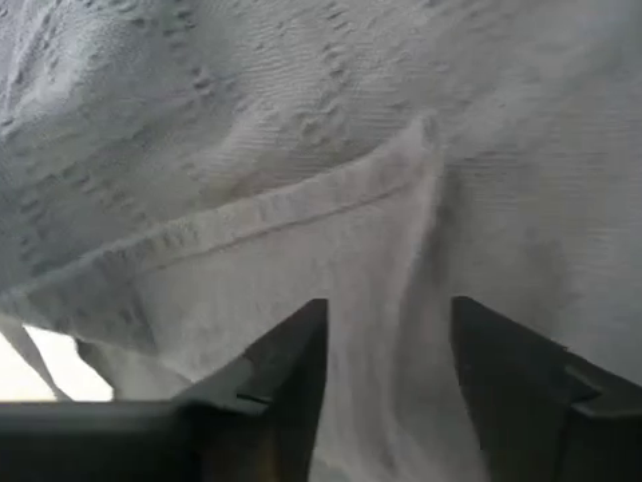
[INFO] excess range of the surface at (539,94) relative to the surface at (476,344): 5.8 cm
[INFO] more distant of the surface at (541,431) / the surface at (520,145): the surface at (520,145)
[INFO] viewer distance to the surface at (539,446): 6.4 cm
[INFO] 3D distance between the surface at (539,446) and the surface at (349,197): 11.0 cm
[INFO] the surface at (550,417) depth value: 6.1 cm
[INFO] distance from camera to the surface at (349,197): 16.1 cm
